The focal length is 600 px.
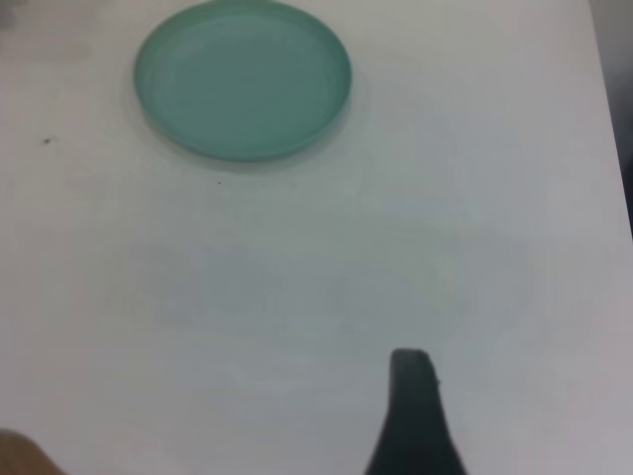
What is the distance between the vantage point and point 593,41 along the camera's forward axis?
2.132 feet

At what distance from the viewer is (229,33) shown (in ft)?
1.999

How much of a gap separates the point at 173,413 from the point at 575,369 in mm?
297

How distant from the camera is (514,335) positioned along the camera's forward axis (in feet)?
1.534

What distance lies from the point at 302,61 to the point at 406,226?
0.673ft

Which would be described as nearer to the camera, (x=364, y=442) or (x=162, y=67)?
(x=364, y=442)

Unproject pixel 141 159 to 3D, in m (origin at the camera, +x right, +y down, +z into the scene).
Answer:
(-0.150, -0.073, 0.535)

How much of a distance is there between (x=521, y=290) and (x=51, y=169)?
1.337ft

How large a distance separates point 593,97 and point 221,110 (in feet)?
1.210

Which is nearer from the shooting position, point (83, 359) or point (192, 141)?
point (83, 359)

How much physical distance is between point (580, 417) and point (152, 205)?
37.1cm

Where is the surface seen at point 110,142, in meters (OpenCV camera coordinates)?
(-0.180, -0.089, 0.543)

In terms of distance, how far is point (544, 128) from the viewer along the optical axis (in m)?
0.580

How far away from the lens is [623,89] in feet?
2.779

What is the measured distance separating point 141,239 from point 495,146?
1.080 feet

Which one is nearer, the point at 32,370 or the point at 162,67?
the point at 32,370

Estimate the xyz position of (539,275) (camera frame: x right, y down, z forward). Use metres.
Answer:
(0.187, 0.027, 0.496)

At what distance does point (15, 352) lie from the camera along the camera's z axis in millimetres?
438

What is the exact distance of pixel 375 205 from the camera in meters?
0.523

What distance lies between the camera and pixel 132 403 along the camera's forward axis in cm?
42.4

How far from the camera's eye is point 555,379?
1.480 ft
